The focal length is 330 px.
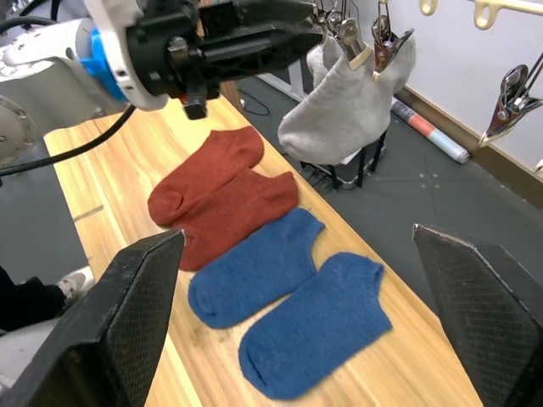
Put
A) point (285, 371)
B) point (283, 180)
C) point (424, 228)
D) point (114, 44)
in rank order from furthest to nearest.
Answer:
1. point (283, 180)
2. point (285, 371)
3. point (114, 44)
4. point (424, 228)

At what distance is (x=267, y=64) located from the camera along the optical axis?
20.1cm

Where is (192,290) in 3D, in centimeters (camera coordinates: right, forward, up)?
(-9.4, 38.5, -10.5)

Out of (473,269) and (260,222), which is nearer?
(473,269)

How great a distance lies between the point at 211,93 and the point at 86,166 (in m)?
0.43

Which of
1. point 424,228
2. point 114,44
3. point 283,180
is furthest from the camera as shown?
point 283,180

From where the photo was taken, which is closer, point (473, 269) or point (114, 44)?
point (473, 269)

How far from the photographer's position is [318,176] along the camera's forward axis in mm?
1213

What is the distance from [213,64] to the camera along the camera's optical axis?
0.649 ft

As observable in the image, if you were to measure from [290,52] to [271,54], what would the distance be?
0.01m

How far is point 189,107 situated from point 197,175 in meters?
0.29

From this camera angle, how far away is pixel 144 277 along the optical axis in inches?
2.82

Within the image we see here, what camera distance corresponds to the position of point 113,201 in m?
0.49

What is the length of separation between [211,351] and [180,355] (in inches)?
1.41

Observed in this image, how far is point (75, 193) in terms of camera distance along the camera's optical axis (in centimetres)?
51.7

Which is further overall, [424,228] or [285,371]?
[285,371]

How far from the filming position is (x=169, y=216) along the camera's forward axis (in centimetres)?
44.3

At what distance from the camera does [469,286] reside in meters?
0.07

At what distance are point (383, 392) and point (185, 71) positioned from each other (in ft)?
1.05

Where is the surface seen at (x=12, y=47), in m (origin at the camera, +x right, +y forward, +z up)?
(-0.166, 0.209, 0.097)

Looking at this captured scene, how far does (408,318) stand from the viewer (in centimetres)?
34.0

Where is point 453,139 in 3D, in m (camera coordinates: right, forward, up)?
(0.667, 1.216, 0.224)

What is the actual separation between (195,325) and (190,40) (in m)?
0.30
